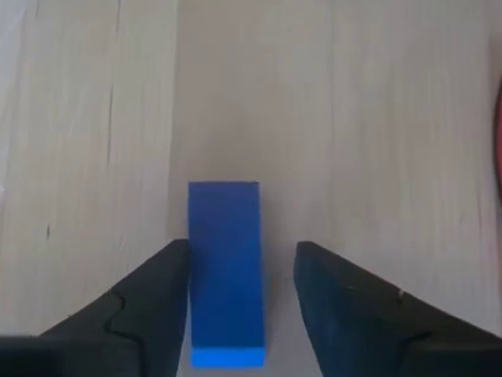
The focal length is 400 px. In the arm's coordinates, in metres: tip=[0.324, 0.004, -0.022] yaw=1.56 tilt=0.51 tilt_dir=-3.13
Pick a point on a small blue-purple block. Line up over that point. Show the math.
Small blue-purple block: pixel (225, 271)
Where the gripper would land: (241, 271)
Gap right in the image ≈ -0.005 m
Gap up in the image ≈ 0.000 m
Image right, in the arm's axes = (cos(yaw), sin(yaw)) = (cos(1.56), sin(1.56)) = (0.011, 1.000)
Image up, in the arm's axes = (-sin(yaw), cos(yaw)) = (-1.000, 0.011)
Move = gap right × image right + gap up × image up = -0.005 × (0.011, 1.000) + 0.000 × (-1.000, 0.011) = (0.000, -0.005) m
Target = tip + move = (0.324, 0.004) + (0.000, -0.005) = (0.324, -0.001) m
Length of the move = √(0.000² + (-0.005)²) = 0.005 m
Lined up already (within 0.02 m)? 0.005 < 0.02, so yes
